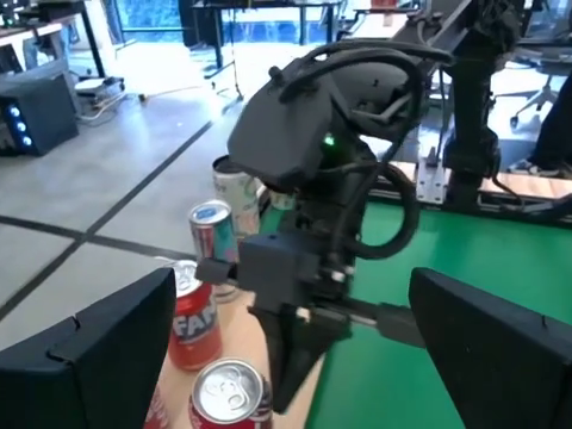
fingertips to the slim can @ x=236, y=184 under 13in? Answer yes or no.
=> No.
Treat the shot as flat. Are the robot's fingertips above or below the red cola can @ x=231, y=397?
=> Above.
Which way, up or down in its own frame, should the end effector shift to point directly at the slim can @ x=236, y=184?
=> Down.
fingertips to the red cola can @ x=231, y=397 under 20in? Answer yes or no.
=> Yes.
